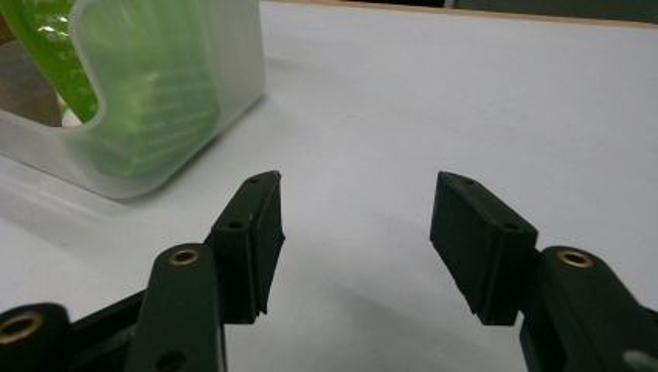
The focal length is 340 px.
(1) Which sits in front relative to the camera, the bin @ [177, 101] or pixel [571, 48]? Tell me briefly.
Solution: Closer: the bin @ [177, 101]
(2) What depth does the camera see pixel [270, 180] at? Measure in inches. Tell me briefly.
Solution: 3.8 in or so.
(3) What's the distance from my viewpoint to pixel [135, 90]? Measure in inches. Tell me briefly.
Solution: The camera is 5.5 in from pixel [135, 90].
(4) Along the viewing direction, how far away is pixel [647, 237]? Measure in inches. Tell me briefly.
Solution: It's 5.5 in away.
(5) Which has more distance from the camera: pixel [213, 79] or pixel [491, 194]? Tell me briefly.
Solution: Pixel [213, 79], by depth.
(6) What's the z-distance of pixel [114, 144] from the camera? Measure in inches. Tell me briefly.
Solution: Around 5.6 in.
